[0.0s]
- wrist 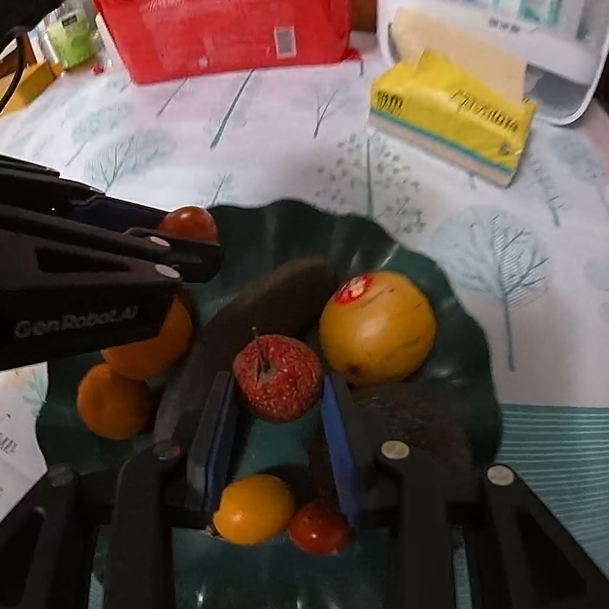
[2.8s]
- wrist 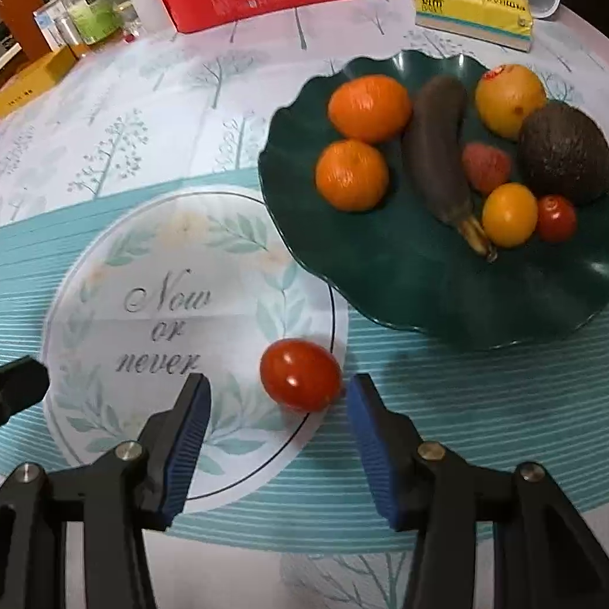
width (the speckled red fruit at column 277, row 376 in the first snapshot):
2.7 centimetres
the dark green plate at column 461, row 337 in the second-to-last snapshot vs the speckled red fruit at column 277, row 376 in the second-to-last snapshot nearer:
The speckled red fruit
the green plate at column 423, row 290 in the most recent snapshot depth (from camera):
15.8 centimetres
